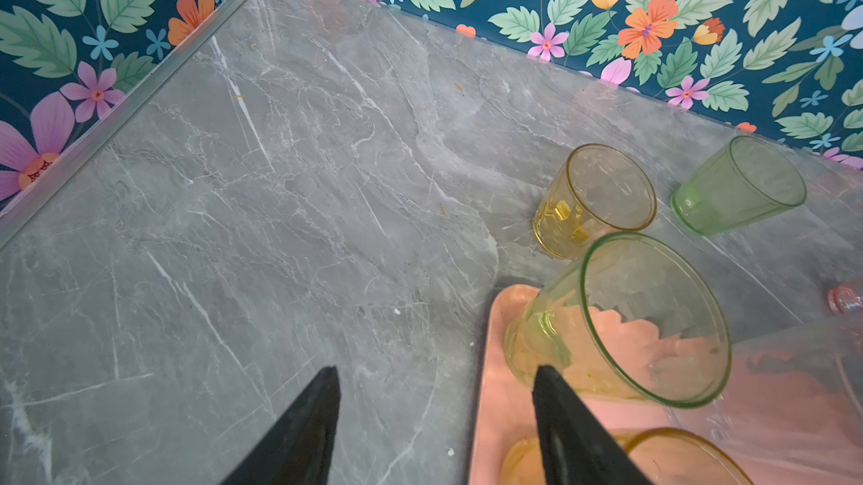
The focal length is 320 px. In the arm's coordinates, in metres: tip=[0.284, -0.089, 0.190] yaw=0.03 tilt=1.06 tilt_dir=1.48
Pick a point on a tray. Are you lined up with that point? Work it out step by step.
Tray: at (504, 424)
Going straight down, the gripper lands at: (386, 413)
Gap right in the image ~ 0.093 m
Gap up in the image ~ -0.007 m
Image right, in the arm's axes = (cos(yaw), sin(yaw)) = (cos(0.03), sin(0.03)) = (1.000, 0.030)
Image up, in the arm's axes = (-sin(yaw), cos(yaw)) = (-0.030, 1.000)
Move = gap right * image right + gap up * image up = 0.093 * (1.000, 0.030) + (-0.007) * (-0.030, 1.000) = (0.093, -0.004) m
Target = tip + move = (0.284, -0.089) + (0.093, -0.004) = (0.377, -0.093) m
Length of the move = sqrt(0.093**2 + (-0.004)**2) = 0.093 m
Lined up (within 0.02 m)? 0.093 >= 0.02, so no
